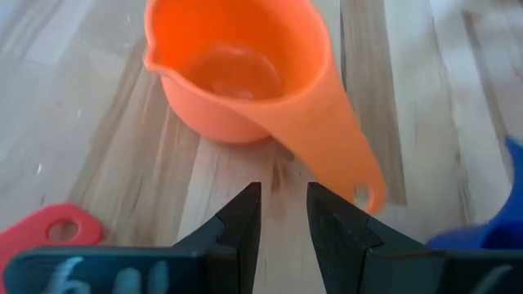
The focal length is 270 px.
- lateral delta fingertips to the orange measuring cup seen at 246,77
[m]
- 0.021 m to the left
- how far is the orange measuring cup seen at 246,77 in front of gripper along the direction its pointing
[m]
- around 0.082 m
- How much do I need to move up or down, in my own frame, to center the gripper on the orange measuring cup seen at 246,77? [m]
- 0.040 m up
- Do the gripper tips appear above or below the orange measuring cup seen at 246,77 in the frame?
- below
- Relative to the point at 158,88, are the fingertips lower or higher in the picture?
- lower
